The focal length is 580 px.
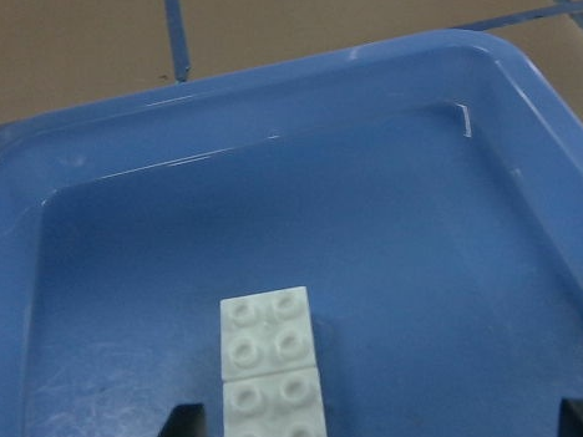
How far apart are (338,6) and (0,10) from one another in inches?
9.52

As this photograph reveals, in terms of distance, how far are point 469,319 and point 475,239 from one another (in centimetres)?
4.0

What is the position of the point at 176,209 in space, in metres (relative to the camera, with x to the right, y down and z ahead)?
(-0.054, -0.004, 0.278)

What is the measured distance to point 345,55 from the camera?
290 mm

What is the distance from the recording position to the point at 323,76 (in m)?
0.29

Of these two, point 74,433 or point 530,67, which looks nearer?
point 74,433

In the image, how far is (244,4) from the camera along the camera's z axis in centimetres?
39.2

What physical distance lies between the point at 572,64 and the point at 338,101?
137mm

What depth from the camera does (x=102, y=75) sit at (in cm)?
35.8

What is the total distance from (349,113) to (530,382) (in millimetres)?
161

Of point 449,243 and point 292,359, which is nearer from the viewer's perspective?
point 292,359

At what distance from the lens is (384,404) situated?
206 millimetres

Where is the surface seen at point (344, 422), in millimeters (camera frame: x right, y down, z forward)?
(19, 72, 204)

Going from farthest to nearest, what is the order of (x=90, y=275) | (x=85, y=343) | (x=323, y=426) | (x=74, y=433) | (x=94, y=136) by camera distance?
(x=94, y=136), (x=90, y=275), (x=85, y=343), (x=74, y=433), (x=323, y=426)

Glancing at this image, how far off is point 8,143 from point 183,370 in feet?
0.45

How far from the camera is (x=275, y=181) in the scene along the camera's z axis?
0.28m

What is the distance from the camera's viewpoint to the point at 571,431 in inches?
5.27

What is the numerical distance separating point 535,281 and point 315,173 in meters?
0.11

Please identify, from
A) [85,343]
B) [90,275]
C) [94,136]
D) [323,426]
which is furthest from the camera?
[94,136]

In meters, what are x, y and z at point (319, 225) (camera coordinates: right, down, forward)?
(0.013, 0.003, 0.261)

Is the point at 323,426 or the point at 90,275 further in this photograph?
the point at 90,275

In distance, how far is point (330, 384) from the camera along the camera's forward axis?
0.21 meters

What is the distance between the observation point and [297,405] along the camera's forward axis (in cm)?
18.9
